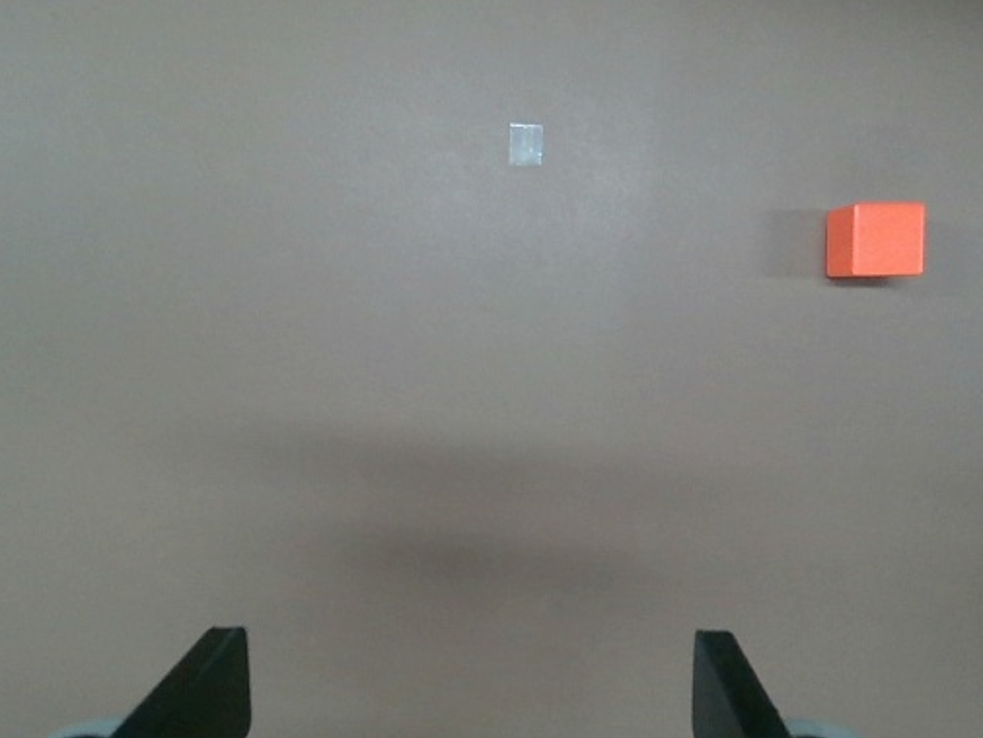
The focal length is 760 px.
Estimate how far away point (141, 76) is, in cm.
54.6
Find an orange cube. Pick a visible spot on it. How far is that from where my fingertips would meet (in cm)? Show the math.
Where the fingertips would meet: pixel (474, 646), depth: about 16.4 cm
Orange cube: pixel (873, 236), depth: about 51.8 cm
Ahead = object depth - fingertip depth = 51.8 - 16.4 = 35.4 cm
Right of the fingertips: about 25.3 cm
Down from the fingertips: about -14.8 cm
Distance = sqrt(ahead^2 + right^2 + down^2) = sqrt(35.4^2 + 25.3^2 + (-14.8)^2) = 46.0 cm
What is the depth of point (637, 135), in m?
0.552
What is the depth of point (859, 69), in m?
0.547
